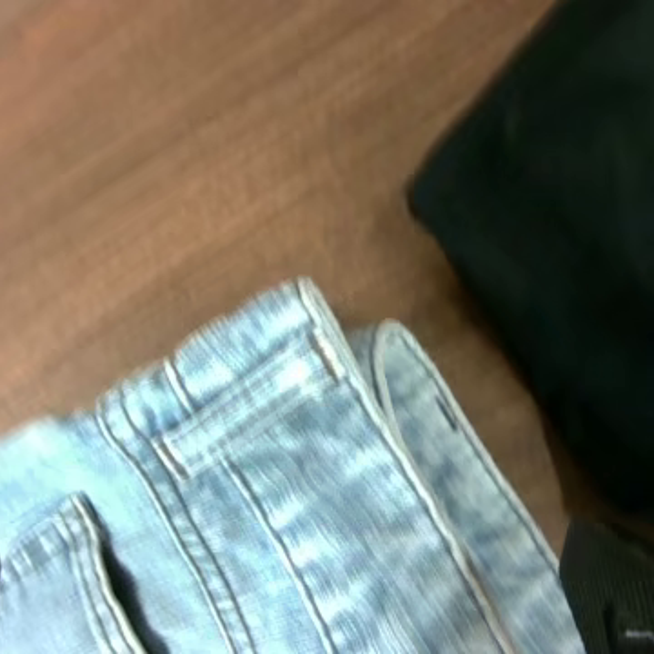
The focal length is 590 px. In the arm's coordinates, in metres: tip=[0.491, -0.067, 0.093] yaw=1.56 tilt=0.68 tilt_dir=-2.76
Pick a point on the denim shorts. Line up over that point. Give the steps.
Denim shorts: at (271, 509)
Where the gripper would land: (381, 495)
Error right in the image ≈ -0.036 m
Error up in the image ≈ -0.006 m
Image right, in the arm's axes = (cos(yaw), sin(yaw)) = (cos(1.56), sin(1.56)) = (0.011, 1.000)
Image up, in the arm's axes = (-sin(yaw), cos(yaw)) = (-1.000, 0.011)
Move = error right · image right + error up · image up = -0.036 · (0.011, 1.000) + (-0.006) · (-1.000, 0.011) = (0.006, -0.036) m
Goal = tip + move = (0.491, -0.067) + (0.006, -0.036) = (0.497, -0.103) m
Length of the move = √(0.006² + (-0.036)²) = 0.036 m
Lined up already (within 0.02 m)? 0.036 ≥ 0.02, so no
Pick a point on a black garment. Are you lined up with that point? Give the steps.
Black garment: at (647, 189)
Where the gripper would land: (381, 495)
Error right in the image ≈ 0.063 m
Error up in the image ≈ 0.064 m
Image right, in the arm's axes = (cos(yaw), sin(yaw)) = (cos(1.56), sin(1.56)) = (0.011, 1.000)
Image up, in the arm's axes = (-sin(yaw), cos(yaw)) = (-1.000, 0.011)
Move = error right · image right + error up · image up = 0.063 · (0.011, 1.000) + 0.064 · (-1.000, 0.011) = (-0.063, 0.064) m
Goal = tip + move = (0.491, -0.067) + (-0.063, 0.064) = (0.428, -0.003) m
Length of the move = √((-0.063)² + 0.064²) = 0.090 m
Lined up (within 0.02 m)? 0.090 ≥ 0.02, so no
